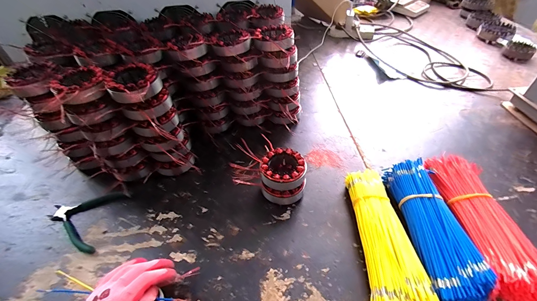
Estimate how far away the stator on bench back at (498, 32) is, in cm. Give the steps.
Edges: (476, 33), (515, 32)
Physical span ≈ 15.2 cm
Span in the image = √((515 − 476)² + (33 − 32)²) = 39 px
Focal length ≈ 260 px
Distance = focal length × physical span / span in the image = 260 × 15.2 / 39 = 101.3 cm
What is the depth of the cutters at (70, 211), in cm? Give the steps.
Edges: (120, 192), (81, 252)
Physical span ≈ 13.7 cm
Span in the image = √((120 − 81)² + (252 − 192)²) = 72 px
Distance = focal length × physical span / span in the image = 260 × 13.7 / 72 = 49.5 cm
